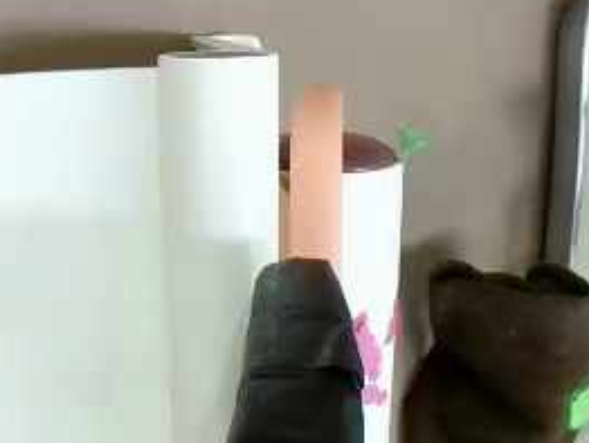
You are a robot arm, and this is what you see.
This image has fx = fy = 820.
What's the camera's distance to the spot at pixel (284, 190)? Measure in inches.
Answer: 7.3 in
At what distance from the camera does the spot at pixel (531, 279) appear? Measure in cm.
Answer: 39.7 cm
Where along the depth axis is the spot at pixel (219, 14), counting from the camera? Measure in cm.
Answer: 27.9 cm
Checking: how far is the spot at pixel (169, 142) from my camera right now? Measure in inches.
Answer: 6.8 in
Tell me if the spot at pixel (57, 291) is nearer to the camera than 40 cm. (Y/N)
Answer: Y
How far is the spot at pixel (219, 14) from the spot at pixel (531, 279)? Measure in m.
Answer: 0.211 m
